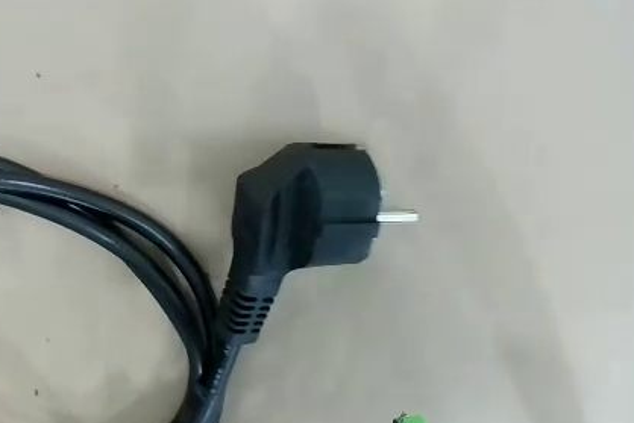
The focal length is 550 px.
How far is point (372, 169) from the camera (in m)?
0.150
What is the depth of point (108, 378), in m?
0.203
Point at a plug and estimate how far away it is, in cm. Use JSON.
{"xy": [307, 206], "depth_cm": 14.9}
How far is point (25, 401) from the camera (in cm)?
20.6
